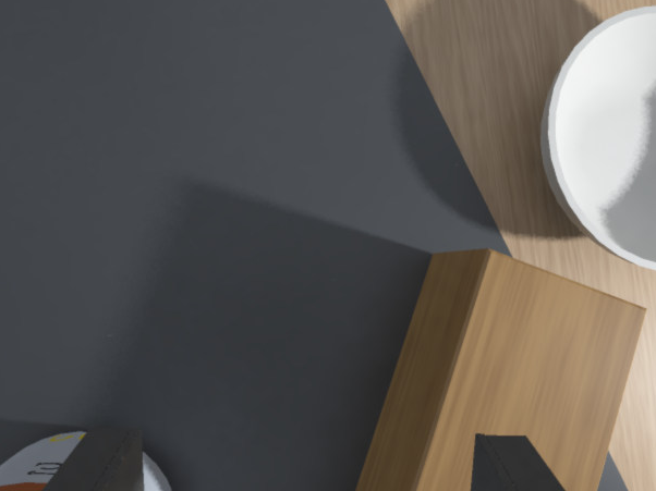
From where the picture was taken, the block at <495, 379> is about 16.4cm away.
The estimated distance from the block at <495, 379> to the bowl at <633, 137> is 14.3cm.
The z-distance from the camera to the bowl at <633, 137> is 23.2cm.
